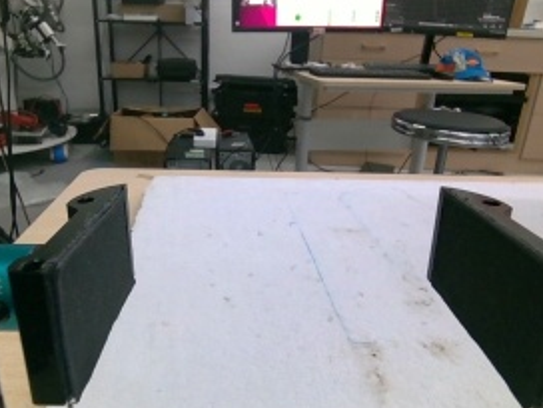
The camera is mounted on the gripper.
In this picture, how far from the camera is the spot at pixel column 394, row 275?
About 0.29m.

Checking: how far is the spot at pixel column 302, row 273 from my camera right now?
About 0.29m.

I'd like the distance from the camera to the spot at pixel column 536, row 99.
About 2.72m.

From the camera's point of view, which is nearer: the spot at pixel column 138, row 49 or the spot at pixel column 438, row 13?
The spot at pixel column 438, row 13.

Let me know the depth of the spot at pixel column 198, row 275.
About 0.28m.

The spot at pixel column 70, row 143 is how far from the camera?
About 2.92m.

